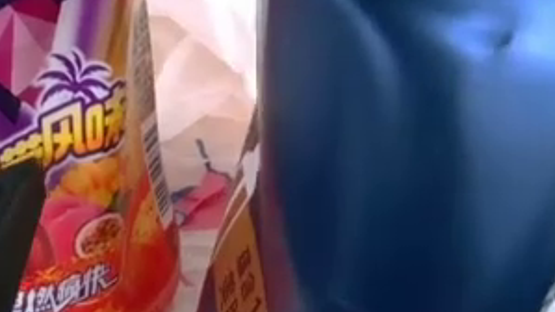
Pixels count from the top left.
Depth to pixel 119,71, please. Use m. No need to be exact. That's 0.13m.
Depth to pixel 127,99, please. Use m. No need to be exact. That's 0.13m.
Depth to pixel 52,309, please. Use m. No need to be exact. That's 0.15m.
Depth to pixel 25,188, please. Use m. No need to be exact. That's 0.11m.
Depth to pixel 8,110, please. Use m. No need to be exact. That's 0.12m.
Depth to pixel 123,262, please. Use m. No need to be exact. That's 0.15m.
